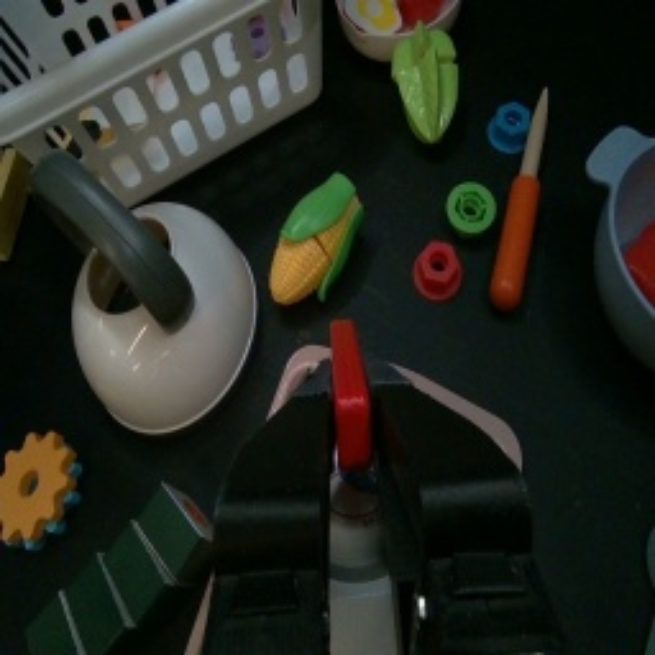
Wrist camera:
- does pixel column 510, row 198 sit further than 0.1 meters away from the lens
(Y/N)
= Y.
- whether pixel column 431, row 523 is farther from the viewer than pixel column 16, row 443
(Y/N)
= N.
- Along the viewing direction, how far away is pixel column 195, row 377, in metres? Digits only.
= 0.241
- What is the distance between the camera and pixel column 157, row 533, in metres? Digits only.
= 0.213
